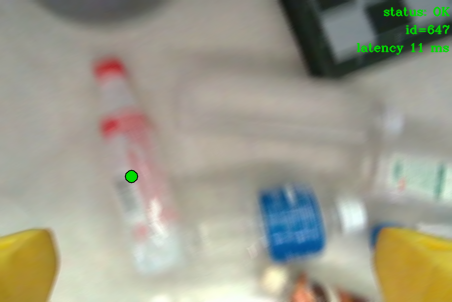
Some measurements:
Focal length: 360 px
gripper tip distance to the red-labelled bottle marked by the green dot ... 0.23 metres
